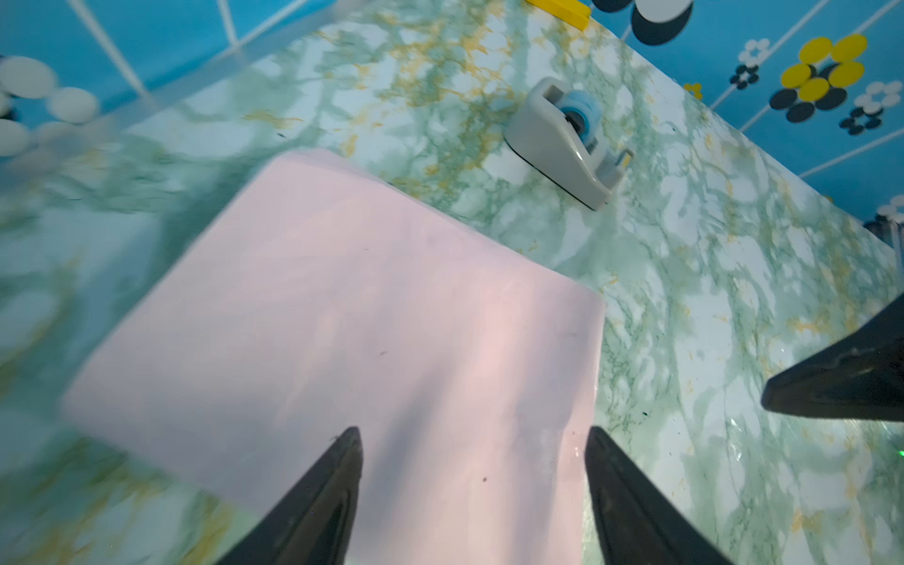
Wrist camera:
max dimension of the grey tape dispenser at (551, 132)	0.106m
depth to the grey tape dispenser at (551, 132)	0.278m
